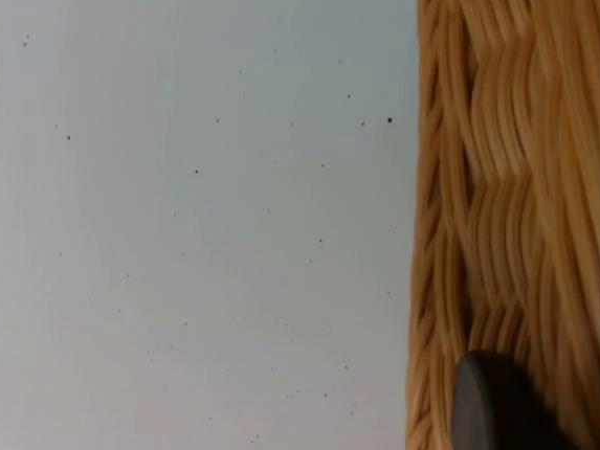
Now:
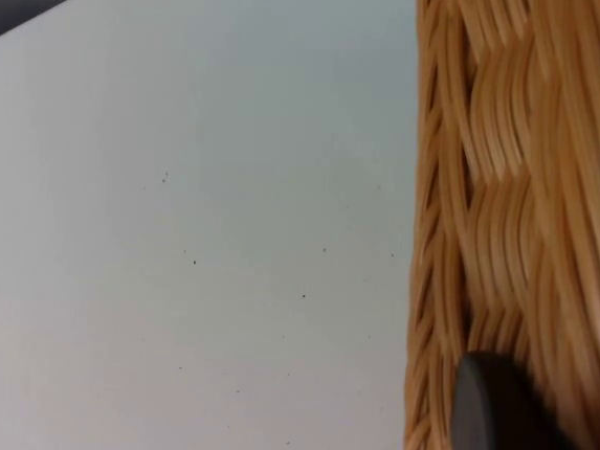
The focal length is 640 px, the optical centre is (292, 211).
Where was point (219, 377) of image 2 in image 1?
[109, 262]
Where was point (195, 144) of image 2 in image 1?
[62, 5]
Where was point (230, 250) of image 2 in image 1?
[113, 126]
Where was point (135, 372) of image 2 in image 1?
[12, 262]
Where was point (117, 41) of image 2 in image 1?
out of view
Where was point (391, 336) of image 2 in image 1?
[294, 210]
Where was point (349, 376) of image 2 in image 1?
[251, 253]
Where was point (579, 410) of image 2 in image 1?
on the gripper
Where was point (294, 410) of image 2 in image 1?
[194, 292]
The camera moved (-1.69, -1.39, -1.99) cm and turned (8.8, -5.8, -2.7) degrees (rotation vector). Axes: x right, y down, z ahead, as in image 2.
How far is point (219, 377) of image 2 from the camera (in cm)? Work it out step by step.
Match in image 1: (109, 262)
Lens distortion: small
With the camera's turn undone = (109, 262) rotated by (-8.8, 5.8, 2.7) degrees = (170, 353)
Shift in x = 170 − 219 = -49 px
Pixels from centre = 170 − 292 = -122 px
Depth = (focal length × move right − pixels from centre × move ahead) ÷ shift = (640 × (-1.69) − (-122) × (-1.99)) ÷ (-49) = (-1081.6 − 242.78) ÷ (-49) = -1324.38 ÷ (-49) = 27.0 cm
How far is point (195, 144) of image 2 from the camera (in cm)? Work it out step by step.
Match in image 1: (62, 5)
Lens distortion: small
With the camera's turn undone = (62, 5) rotated by (-8.8, 5.8, 2.7) degrees = (147, 105)
Shift in x = 147 − 195 = -48 px
Pixels from centre = 147 − 292 = -145 px
Depth = (focal length × move right − pixels from centre × move ahead) ÷ shift = (640 × (-1.69) − (-145) × (-1.99)) ÷ (-48) = (-1081.6 − 288.55) ÷ (-48) = -1370.15 ÷ (-48) = 28.5 cm
